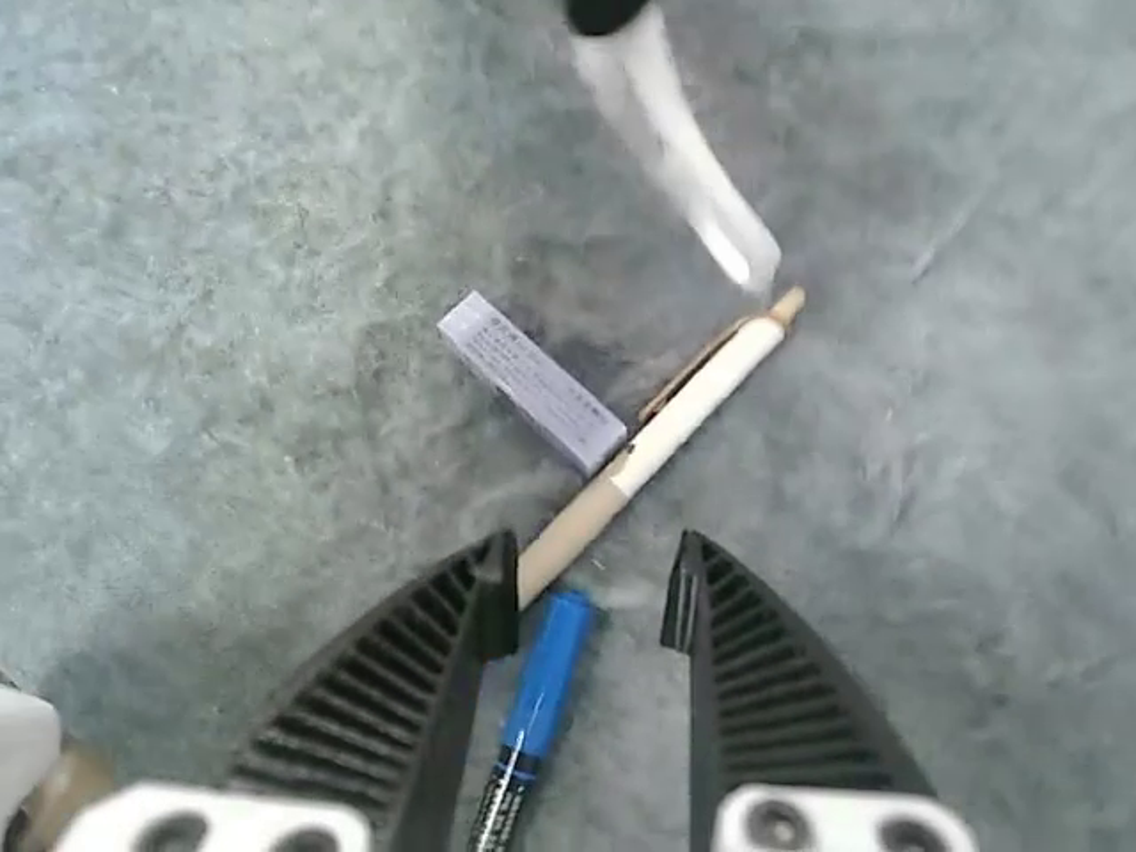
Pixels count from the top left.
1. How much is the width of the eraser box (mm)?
16 millimetres
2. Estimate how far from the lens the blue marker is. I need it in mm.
198 millimetres
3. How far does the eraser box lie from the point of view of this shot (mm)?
216 millimetres
